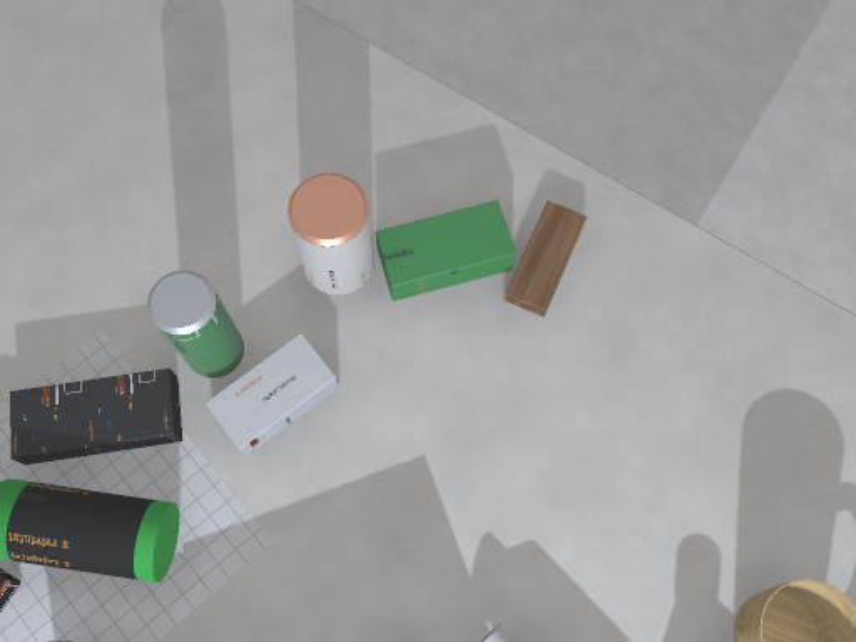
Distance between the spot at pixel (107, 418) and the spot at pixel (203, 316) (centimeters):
15.2 centimeters
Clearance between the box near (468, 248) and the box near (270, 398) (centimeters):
8.7 centimeters
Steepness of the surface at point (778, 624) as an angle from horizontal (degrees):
0°
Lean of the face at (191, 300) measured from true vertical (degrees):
90°
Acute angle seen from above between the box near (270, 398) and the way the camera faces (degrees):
49°
